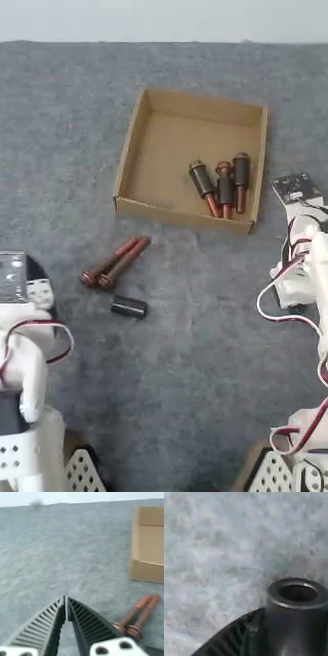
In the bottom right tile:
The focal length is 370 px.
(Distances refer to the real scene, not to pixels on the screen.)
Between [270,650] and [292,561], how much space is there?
27 mm

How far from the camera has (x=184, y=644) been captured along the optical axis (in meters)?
0.130

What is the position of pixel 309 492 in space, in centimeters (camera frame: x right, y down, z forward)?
(1.8, -2.3, 10.1)

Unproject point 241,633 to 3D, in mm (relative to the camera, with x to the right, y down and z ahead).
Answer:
(-1, 17, 110)

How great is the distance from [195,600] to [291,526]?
1.56 inches

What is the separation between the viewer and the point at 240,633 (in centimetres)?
11.0

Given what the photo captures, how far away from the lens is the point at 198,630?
12.7 centimetres

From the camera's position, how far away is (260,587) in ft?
0.383

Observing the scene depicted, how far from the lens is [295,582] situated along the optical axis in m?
0.110

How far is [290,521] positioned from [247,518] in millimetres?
12

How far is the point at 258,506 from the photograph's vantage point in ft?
0.347

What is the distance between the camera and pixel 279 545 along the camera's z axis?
11.0cm

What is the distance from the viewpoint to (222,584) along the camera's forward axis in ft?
0.388

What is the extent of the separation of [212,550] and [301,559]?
27 millimetres

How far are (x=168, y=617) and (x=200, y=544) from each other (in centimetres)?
2.8

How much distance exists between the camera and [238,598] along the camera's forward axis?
0.392 ft

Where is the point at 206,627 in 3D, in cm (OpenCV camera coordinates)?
(-1.3, 1.8, 12.6)

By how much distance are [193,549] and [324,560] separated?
0.039 metres
